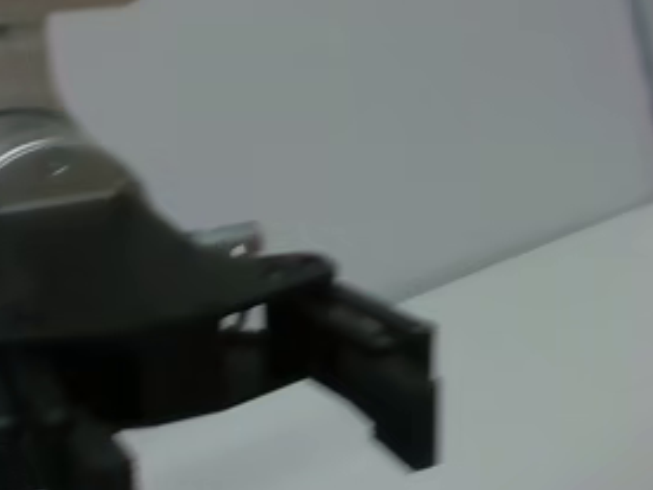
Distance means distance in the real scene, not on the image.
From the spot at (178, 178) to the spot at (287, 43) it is 0.11 m.
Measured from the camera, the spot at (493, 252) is 0.94 m away.
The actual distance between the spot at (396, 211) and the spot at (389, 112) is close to 0.06 m.
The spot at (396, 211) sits 0.92 m from the camera.
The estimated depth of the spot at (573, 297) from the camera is 0.83 m.
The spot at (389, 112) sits 0.90 m from the camera.
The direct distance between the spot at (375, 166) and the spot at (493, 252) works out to 0.10 m.
